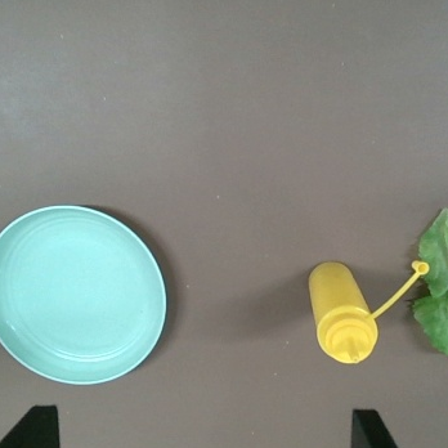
To remove the mint-green plate @ (72, 282) from the shot by discarding one half, right or left, which half goes?
Left.
If the gripper's lateral error is its position minus the yellow squeeze bottle @ (344, 317)'s, with leftward positive in the camera view, is that error negative or positive?
Positive.
Which side of the image, right or left, is farther from the yellow squeeze bottle @ (344, 317)?
Left.
